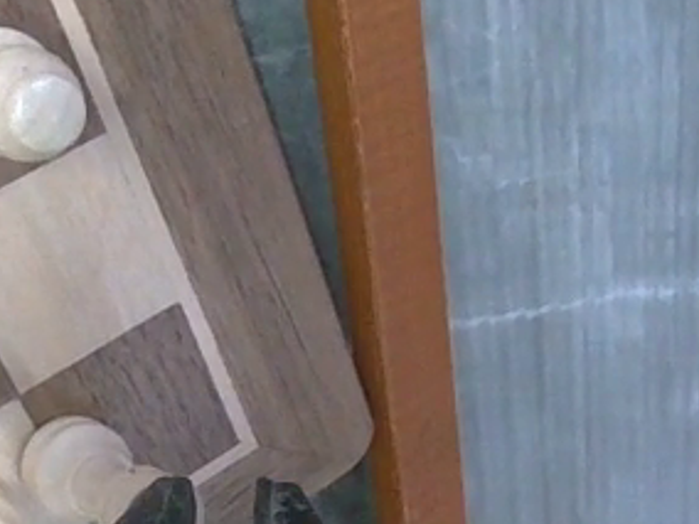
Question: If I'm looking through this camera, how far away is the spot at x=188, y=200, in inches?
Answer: 6.7 in

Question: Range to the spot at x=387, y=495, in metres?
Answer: 0.217 m

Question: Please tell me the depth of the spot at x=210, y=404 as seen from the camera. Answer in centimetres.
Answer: 18.3 cm

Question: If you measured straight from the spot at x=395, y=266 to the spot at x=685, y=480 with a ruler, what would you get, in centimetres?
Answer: 15.4 cm

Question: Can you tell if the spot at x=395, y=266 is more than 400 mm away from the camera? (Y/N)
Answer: N

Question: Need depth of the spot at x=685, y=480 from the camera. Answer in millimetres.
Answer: 308 mm

